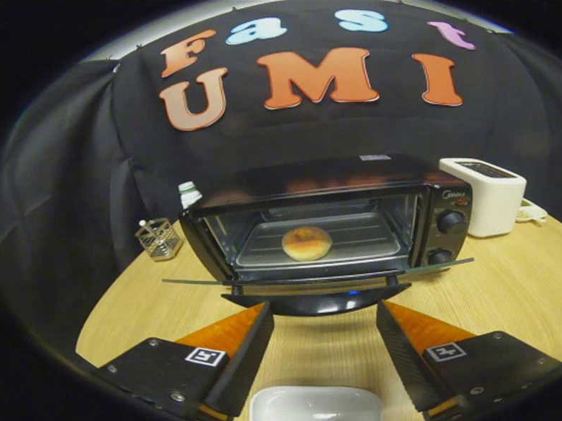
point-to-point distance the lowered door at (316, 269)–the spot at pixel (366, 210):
204 mm.
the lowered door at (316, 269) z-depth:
303 mm.
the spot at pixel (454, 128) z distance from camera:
546 mm.
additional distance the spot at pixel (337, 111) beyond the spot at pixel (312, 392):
440 mm.
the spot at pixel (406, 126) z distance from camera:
588 mm.
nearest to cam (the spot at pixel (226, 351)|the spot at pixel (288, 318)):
The spot at pixel (226, 351).
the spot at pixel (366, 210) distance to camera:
439 mm.
